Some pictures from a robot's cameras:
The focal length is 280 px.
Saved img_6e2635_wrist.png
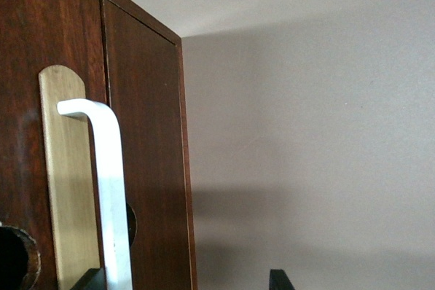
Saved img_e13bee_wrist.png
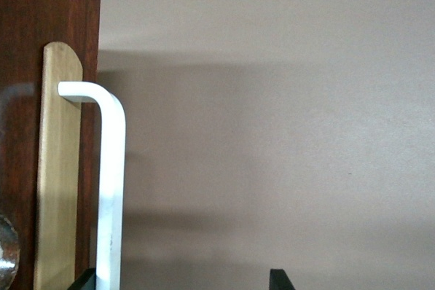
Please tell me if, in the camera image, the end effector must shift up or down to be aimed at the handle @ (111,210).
up

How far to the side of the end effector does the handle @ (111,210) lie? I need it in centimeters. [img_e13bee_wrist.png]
3 centimeters to the left

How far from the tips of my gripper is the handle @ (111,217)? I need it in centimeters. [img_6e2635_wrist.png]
roughly 6 centimeters

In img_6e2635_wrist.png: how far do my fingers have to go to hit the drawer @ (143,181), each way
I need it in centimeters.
4 centimeters to the left; 5 centimeters up; 7 centimeters forward

